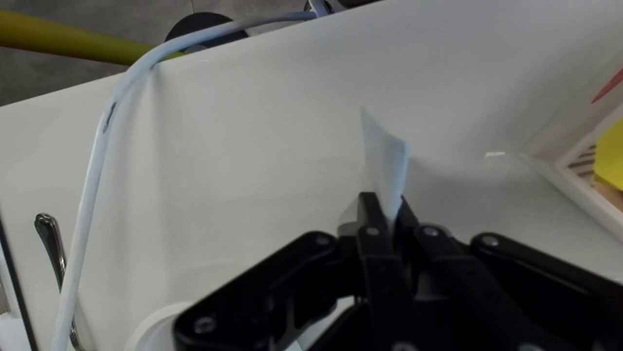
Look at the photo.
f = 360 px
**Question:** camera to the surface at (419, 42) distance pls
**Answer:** 219mm

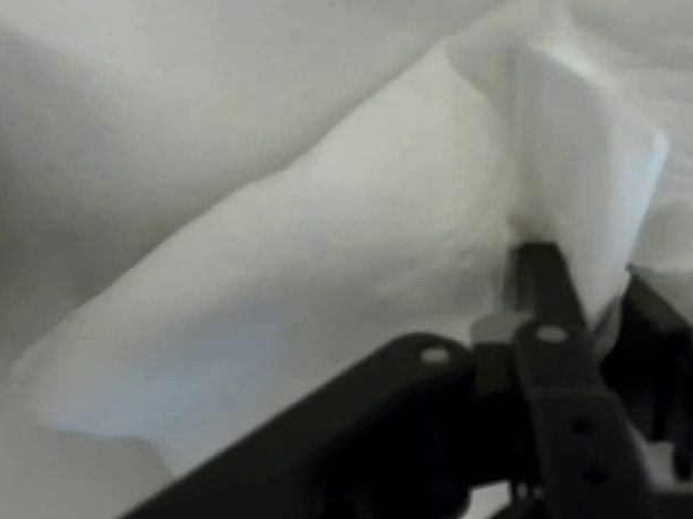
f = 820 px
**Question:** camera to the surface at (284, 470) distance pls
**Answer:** 98mm

